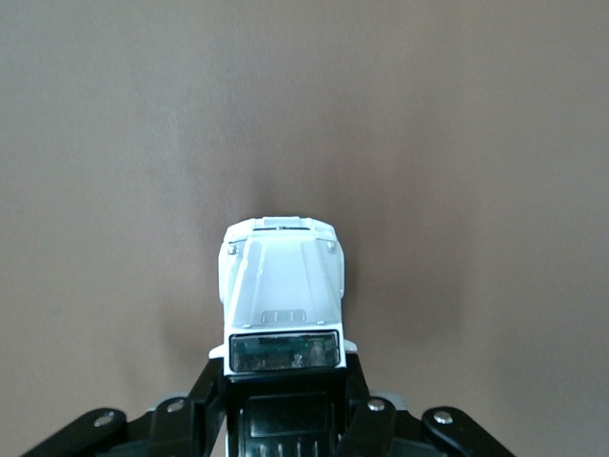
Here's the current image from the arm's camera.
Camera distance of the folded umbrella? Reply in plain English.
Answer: I can't find the folded umbrella in this picture.
